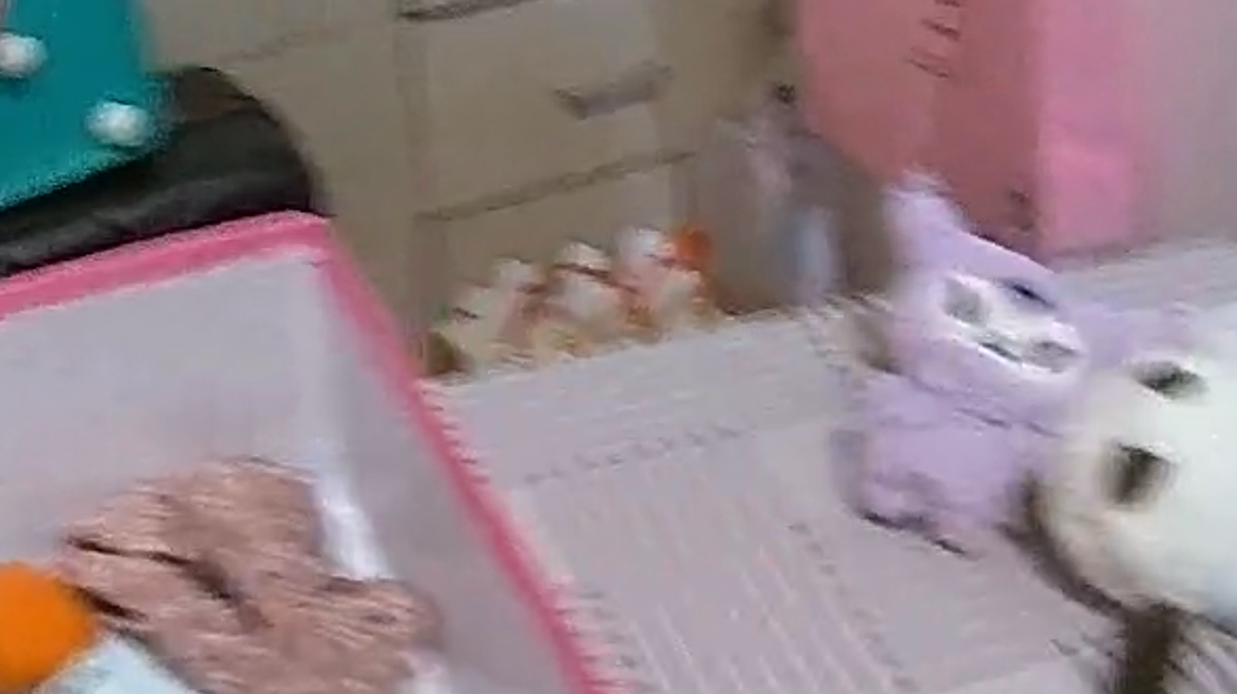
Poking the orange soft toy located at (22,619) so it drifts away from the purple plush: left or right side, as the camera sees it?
right
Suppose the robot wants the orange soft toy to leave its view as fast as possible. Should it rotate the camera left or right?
right
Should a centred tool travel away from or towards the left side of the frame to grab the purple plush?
away from
